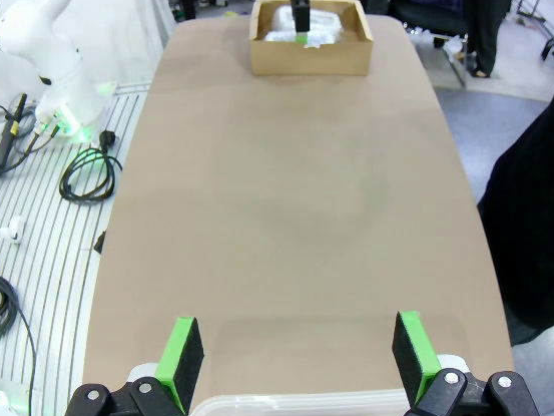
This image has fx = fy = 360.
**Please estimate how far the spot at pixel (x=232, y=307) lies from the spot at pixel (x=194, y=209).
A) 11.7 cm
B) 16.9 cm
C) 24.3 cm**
B) 16.9 cm

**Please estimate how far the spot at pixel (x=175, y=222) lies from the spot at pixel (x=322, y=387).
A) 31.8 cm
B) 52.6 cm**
A) 31.8 cm

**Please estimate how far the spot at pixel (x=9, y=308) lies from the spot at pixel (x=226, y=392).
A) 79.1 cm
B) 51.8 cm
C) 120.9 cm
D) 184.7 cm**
B) 51.8 cm

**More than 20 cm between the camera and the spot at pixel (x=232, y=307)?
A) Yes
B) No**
A) Yes

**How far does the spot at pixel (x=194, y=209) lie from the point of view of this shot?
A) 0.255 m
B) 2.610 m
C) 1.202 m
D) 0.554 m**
D) 0.554 m

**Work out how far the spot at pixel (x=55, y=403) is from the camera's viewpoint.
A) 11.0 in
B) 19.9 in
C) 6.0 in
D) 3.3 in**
B) 19.9 in

